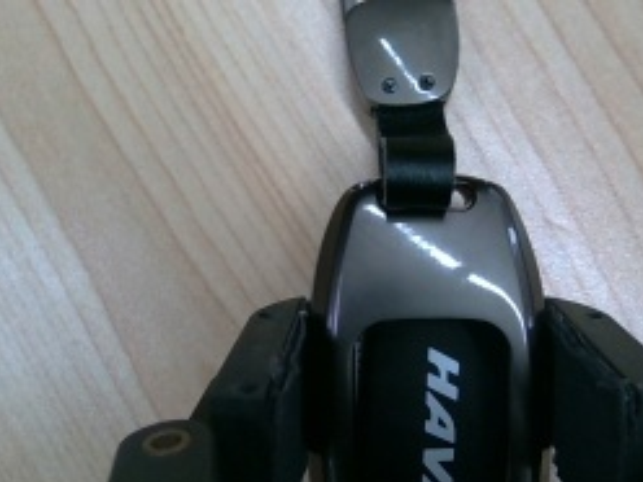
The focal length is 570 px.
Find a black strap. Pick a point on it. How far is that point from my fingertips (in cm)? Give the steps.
Where the fingertips would meet: at (422, 343), depth ≈ 11.2 cm
Black strap: at (413, 138), depth ≈ 7.9 cm
Ahead = object depth - fingertip depth = 7.9 - 11.2 = -3.3 cm
Right of the fingertips ≈ -0.4 cm
Down from the fingertips ≈ -3.1 cm
Total distance = √(ahead² + right² + down²) = √((-3.3)² + (-0.4)² + (-3.1)²) = 4.5 cm
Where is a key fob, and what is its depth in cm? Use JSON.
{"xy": [426, 423], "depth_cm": 8.2}
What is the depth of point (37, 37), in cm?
11.1
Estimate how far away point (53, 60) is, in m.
0.11
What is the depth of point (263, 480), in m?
0.07
